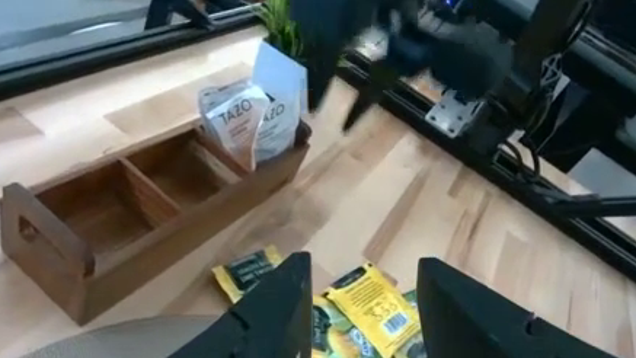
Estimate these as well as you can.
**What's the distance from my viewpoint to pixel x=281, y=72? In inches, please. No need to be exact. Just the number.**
21

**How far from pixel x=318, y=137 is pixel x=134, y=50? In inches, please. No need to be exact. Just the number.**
9

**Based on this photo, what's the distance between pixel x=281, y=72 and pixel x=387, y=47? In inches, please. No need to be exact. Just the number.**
9

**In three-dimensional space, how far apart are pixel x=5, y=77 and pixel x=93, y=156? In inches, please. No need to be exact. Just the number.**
4

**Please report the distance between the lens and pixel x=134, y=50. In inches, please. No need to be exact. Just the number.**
20

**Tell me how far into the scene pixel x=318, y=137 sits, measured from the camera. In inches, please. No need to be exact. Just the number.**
22

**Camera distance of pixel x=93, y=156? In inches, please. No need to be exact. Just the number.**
16

